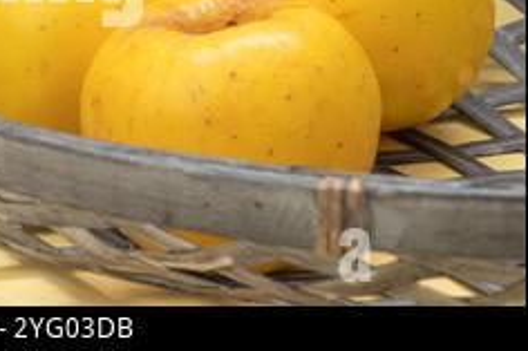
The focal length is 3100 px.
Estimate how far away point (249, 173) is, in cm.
74.9
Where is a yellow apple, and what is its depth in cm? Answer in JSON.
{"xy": [238, 83], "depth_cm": 80.9}
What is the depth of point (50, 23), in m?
0.87
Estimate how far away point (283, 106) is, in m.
0.81
